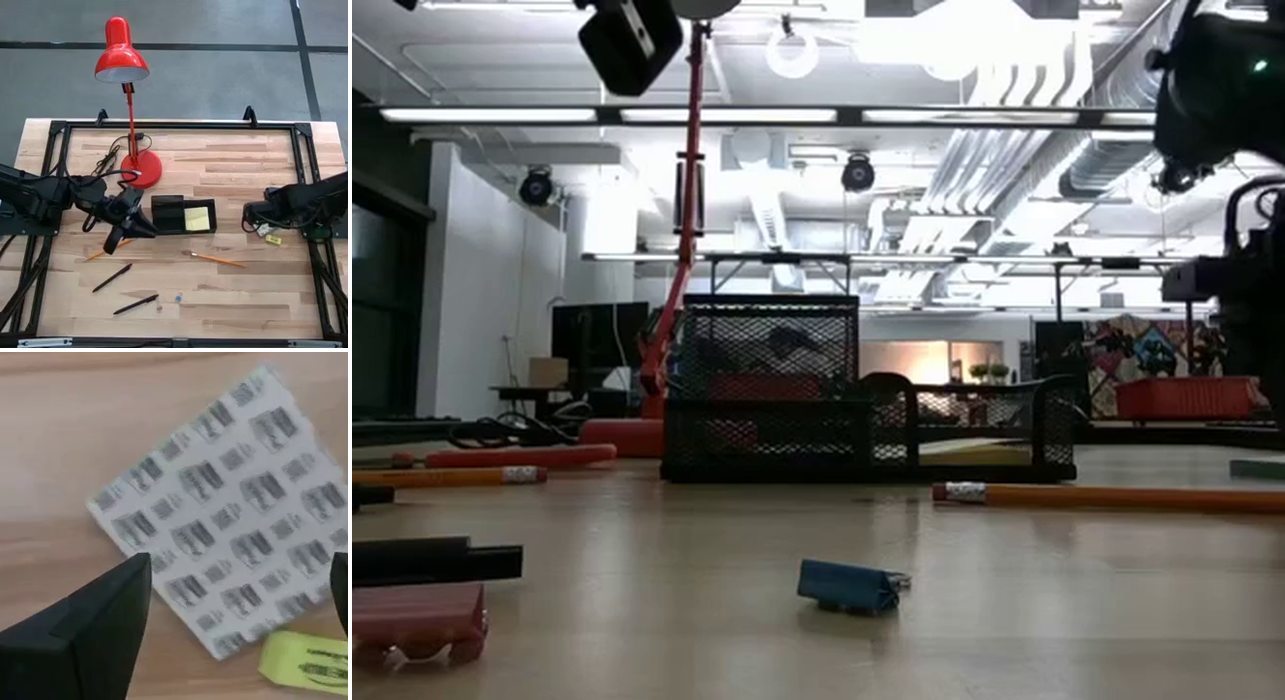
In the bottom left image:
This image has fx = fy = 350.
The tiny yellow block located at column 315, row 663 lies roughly 6.1 centimetres from the fingertips.
